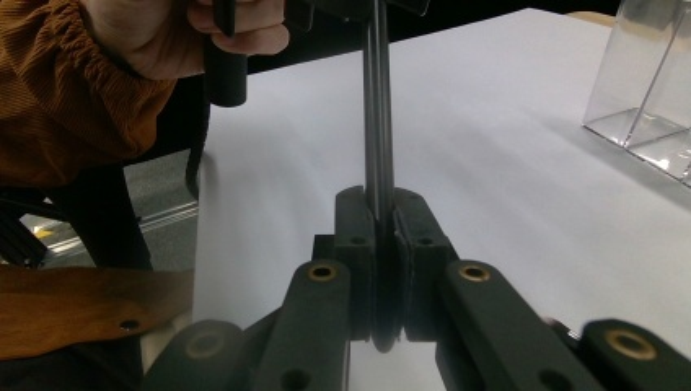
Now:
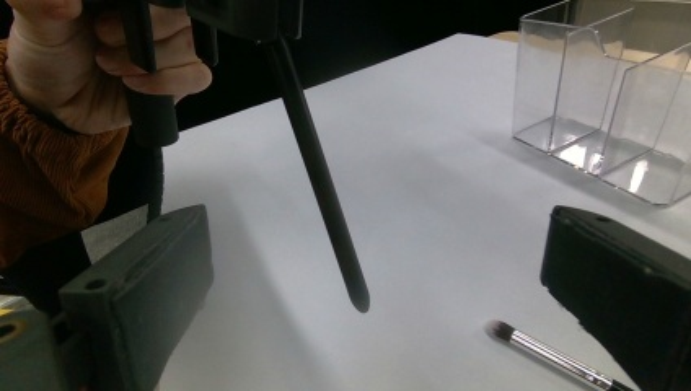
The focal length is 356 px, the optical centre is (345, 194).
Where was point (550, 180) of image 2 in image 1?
[622, 177]
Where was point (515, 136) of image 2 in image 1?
[586, 125]
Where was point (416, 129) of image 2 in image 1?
[474, 105]
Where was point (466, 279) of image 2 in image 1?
[518, 270]
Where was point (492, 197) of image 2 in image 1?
[554, 188]
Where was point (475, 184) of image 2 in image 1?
[535, 172]
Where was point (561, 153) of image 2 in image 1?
[638, 150]
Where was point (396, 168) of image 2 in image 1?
[450, 144]
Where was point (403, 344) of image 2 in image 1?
hidden
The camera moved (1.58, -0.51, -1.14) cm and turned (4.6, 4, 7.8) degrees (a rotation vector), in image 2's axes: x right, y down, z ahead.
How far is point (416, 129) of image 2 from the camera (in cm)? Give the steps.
In image 1: (474, 105)
Lens distortion: small
With the camera's turn undone = (474, 105) rotated by (-4.6, -4, -7.8) degrees = (434, 122)
Parallax in x = 434 - 416 = 18 px
Pixels from centre = 434 - 345 = 89 px
Depth = (focal length × move right - pixels from centre × move ahead) / parallax = (356 × 1.58 - 89 × (-1.14)) / 18 = (562.48 - (-101.46)) / 18 = 663.94 / 18 = 36.9 cm
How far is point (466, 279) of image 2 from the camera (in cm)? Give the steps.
In image 1: (518, 270)
Lens distortion: small
With the camera's turn undone = (518, 270) rotated by (-4.6, -4, -7.8) degrees = (501, 275)
Parallax in x = 501 - 466 = 35 px
Pixels from centre = 501 - 345 = 156 px
Depth = (focal length × move right - pixels from centre × move ahead) / parallax = (356 × 1.58 - 156 × (-1.14)) / 35 = (562.48 - (-177.84)) / 35 = 740.32 / 35 = 21.2 cm
